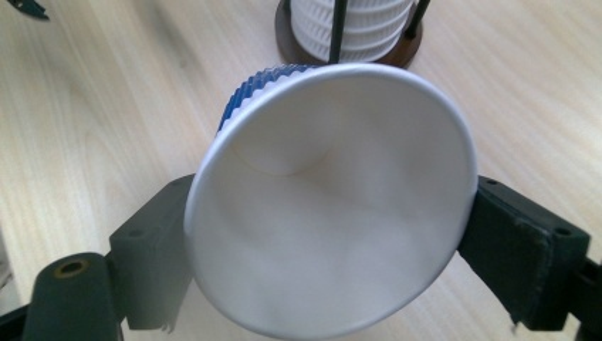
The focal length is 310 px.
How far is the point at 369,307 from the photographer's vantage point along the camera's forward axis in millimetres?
91

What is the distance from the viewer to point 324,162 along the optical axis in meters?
0.148

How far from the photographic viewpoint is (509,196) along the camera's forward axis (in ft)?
0.260

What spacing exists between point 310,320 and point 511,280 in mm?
52

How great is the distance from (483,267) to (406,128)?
0.142ft

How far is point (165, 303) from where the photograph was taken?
68mm

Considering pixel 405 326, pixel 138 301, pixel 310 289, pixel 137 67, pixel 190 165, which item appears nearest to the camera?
pixel 138 301

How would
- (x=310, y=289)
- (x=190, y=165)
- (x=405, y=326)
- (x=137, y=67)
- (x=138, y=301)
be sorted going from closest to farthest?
(x=138, y=301) < (x=310, y=289) < (x=405, y=326) < (x=190, y=165) < (x=137, y=67)

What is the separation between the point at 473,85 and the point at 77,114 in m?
0.284

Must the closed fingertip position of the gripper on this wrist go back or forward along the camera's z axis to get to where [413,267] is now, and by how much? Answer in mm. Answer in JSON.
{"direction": "back", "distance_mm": 19}

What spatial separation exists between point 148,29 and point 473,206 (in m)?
0.256

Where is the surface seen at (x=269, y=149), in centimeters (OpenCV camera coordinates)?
(-1.5, -0.9, 14.6)

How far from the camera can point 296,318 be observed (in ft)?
0.284

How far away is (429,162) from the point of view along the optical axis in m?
0.089

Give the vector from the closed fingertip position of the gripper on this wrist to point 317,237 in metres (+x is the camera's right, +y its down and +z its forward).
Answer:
(-0.002, 0.020, 0.006)

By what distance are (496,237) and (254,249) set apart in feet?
0.230

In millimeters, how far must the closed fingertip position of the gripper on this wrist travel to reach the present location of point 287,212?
27

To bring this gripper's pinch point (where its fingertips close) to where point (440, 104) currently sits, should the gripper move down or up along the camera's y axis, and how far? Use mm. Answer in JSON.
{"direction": "up", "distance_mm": 22}

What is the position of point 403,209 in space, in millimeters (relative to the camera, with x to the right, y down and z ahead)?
(34, 13, 102)

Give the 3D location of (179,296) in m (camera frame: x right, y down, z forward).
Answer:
(-0.029, 0.031, 0.074)

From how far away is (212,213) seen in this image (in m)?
0.090

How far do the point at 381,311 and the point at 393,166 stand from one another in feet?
0.148

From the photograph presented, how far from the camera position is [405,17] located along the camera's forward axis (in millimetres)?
194

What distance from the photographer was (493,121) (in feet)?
0.697

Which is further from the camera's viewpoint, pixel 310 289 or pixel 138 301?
pixel 310 289

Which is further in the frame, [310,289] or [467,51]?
[467,51]

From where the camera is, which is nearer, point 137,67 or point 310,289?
point 310,289
